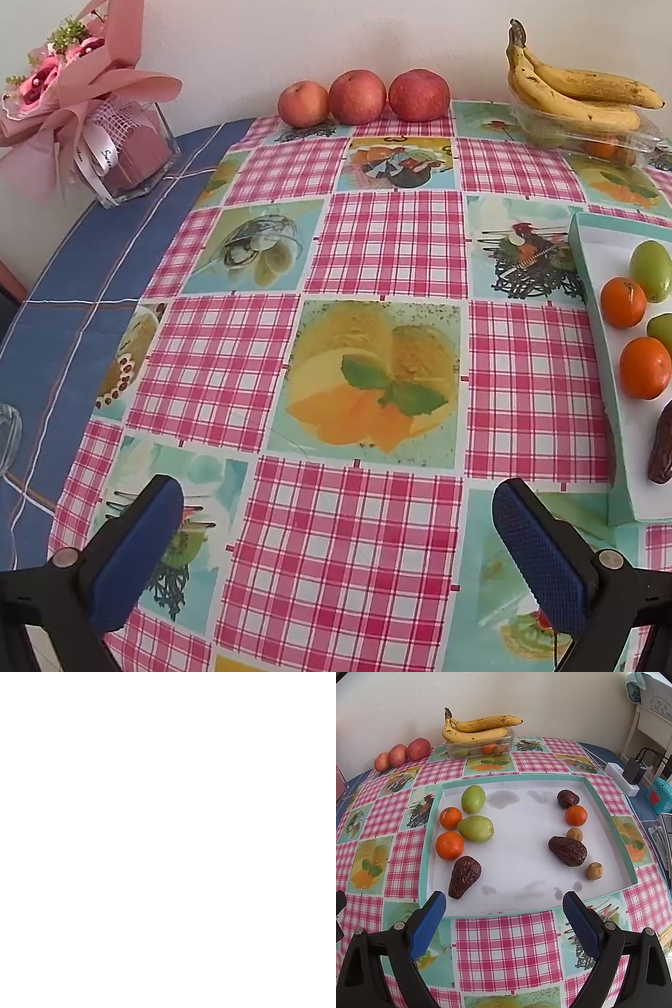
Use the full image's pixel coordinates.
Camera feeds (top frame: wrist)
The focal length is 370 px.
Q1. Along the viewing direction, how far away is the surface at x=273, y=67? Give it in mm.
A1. roughly 451 millimetres

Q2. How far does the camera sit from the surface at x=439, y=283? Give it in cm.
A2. roughly 26.4 centimetres

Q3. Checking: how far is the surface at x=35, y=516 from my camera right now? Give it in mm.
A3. roughly 216 millimetres

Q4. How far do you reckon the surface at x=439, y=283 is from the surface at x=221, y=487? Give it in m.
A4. roughly 0.204 metres

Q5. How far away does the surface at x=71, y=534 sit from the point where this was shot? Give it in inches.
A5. roughly 7.9 inches

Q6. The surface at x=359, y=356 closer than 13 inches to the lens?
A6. yes

